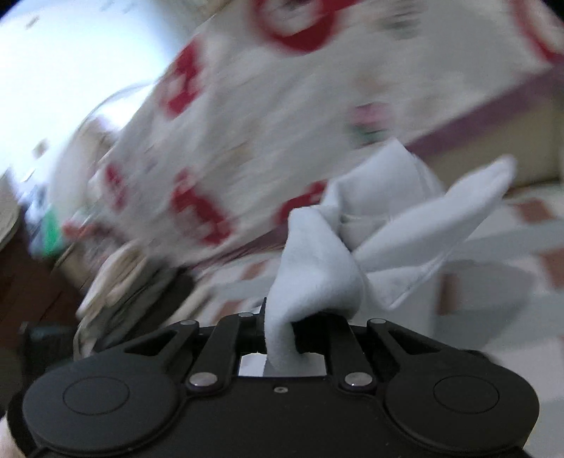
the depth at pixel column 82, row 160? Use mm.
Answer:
1207 millimetres
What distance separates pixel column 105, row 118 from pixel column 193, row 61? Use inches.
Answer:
47.4 inches
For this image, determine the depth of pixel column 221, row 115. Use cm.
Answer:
53.5 centimetres
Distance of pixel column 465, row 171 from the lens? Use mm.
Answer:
375 millimetres
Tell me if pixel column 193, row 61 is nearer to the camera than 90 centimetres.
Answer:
yes
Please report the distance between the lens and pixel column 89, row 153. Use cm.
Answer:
123.6 centimetres
